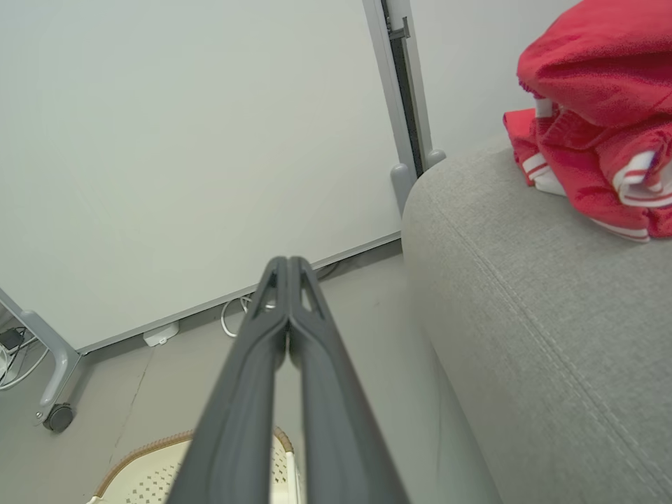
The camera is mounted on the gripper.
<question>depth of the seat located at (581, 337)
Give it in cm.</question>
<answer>22.9 cm.</answer>
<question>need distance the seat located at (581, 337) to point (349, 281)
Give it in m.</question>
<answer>0.662 m.</answer>
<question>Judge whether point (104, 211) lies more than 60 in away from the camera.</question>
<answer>No.</answer>
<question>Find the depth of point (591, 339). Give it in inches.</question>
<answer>8.8 in.</answer>
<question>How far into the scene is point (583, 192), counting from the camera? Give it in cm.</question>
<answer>26.4 cm.</answer>
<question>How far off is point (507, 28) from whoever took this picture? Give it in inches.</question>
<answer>25.7 in.</answer>
